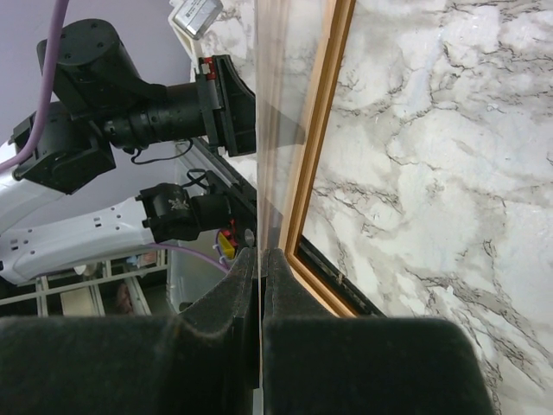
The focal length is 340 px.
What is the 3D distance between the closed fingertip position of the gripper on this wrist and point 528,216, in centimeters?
19.4

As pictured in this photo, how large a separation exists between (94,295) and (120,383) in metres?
2.928

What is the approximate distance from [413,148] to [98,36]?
11.27 inches

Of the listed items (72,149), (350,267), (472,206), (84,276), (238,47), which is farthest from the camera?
(84,276)

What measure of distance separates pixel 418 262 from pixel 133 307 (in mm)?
2906

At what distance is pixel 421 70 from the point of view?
278mm

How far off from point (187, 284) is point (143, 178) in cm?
29.6

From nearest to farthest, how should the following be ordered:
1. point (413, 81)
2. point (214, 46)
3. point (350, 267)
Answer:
point (413, 81) < point (350, 267) < point (214, 46)

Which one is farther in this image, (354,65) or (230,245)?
(230,245)

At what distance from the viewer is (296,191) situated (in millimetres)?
421

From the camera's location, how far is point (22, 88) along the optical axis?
59.2 centimetres

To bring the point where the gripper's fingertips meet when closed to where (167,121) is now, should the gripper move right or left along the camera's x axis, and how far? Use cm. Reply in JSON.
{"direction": "left", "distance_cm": 10.8}

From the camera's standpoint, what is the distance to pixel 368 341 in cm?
3.2

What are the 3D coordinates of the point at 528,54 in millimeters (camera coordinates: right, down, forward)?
(161, -100, 216)

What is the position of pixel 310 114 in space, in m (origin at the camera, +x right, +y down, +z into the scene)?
(0.036, -0.106, 0.381)

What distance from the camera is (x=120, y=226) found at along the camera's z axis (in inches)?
19.13

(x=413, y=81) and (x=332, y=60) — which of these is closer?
(x=413, y=81)

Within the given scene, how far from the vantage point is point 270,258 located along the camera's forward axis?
122 mm

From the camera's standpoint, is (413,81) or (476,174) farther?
(413,81)

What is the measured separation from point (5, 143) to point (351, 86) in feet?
1.180

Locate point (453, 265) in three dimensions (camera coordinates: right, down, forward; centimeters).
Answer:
(14.4, 4.7, 27.8)

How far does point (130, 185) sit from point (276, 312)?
801 mm

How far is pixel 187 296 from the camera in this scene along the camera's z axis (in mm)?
917

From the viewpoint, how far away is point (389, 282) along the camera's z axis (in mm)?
337

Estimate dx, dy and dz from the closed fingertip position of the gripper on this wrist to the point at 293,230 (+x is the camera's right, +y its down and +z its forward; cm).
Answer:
(2.5, 0.8, 29.4)

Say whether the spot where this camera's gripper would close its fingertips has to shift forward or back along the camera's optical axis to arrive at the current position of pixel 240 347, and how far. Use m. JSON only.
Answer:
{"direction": "back", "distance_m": 0.097}

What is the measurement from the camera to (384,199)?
0.327 metres
